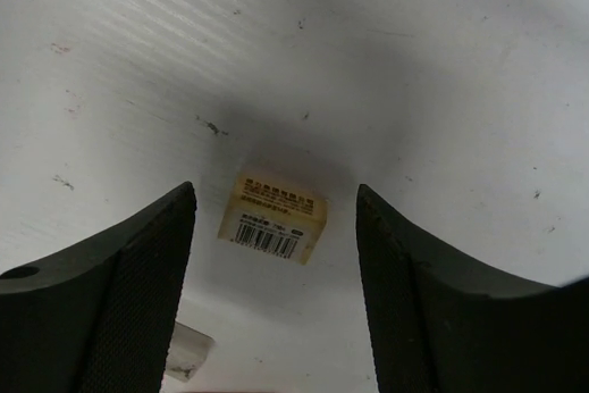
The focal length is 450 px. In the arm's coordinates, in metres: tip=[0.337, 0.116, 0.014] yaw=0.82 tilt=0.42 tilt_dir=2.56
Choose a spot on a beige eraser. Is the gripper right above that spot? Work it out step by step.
Beige eraser: at (274, 217)
Going straight down, the gripper lands at: (274, 194)
Gap right in the image ≈ 0.001 m
Gap up in the image ≈ -0.004 m
Image right, in the arm's axes = (cos(yaw), sin(yaw)) = (cos(0.82), sin(0.82)) = (0.682, 0.731)
Image up, in the arm's axes = (-sin(yaw), cos(yaw)) = (-0.731, 0.682)
Move = gap right * image right + gap up * image up = 0.001 * (0.682, 0.731) + (-0.004) * (-0.731, 0.682) = (0.004, -0.002) m
Target = tip + move = (0.337, 0.116) + (0.004, -0.002) = (0.341, 0.114) m
Length of the move = sqrt(0.004^2 + (-0.002)^2) = 0.004 m
Lined up (within 0.02 m)? 0.004 < 0.02, so yes
